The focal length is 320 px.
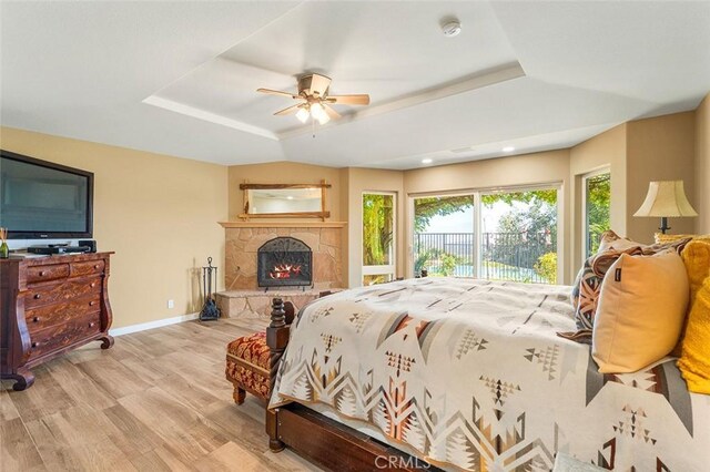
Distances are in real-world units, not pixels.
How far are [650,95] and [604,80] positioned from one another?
1.92 feet

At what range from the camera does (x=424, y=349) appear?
4.57ft

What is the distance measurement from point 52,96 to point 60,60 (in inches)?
29.4

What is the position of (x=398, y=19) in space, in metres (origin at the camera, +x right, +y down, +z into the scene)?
(0.26, -1.31, 1.92)

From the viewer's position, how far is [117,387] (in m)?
2.56

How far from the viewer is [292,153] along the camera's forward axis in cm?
462

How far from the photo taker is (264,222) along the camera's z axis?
512 centimetres

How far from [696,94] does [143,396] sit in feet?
16.0

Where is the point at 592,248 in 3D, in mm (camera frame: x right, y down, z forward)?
(2901, 156, 3896)

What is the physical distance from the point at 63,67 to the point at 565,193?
204 inches

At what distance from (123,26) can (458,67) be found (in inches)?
86.3

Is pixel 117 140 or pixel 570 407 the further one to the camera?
pixel 117 140

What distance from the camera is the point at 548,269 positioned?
444 centimetres

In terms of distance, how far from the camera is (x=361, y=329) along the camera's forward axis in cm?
161

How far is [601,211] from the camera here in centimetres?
381

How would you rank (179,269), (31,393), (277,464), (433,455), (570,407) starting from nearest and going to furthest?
(570,407), (433,455), (277,464), (31,393), (179,269)

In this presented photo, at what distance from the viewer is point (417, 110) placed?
3107 mm

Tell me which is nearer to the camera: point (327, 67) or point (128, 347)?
point (327, 67)

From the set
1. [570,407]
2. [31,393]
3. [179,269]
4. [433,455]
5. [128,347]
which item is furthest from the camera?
[179,269]

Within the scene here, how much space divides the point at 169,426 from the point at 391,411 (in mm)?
1551

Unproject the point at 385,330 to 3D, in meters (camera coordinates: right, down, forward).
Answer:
(0.15, 0.46, 1.54)

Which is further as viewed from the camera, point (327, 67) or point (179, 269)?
point (179, 269)

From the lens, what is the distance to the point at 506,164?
459 cm
